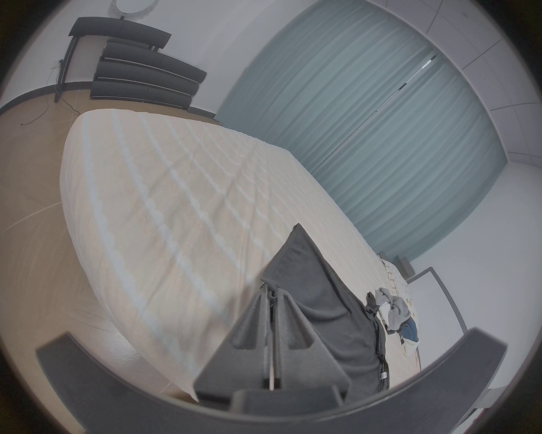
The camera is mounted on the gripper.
Input: Point column 319, row 203 is it farther from camera than point column 162, row 109? Return JSON.
Output: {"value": false}
Input: depth from camera for point column 166, row 294
Report lengths in cm. A rough figure will do. Return JSON.
Output: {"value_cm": 14}
Input: Determine whether point column 200, row 333 is positioned farther from the camera than point column 271, row 92. Return JSON.
Output: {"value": false}
Input: Estimate the camera's range to point column 258, row 119. Report lengths in cm. A rough figure will do. Return JSON.
Output: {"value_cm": 164}
Input: distance from camera to point column 152, row 211? Report lengths in cm. A rough figure will do. Return JSON.
Output: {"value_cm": 18}
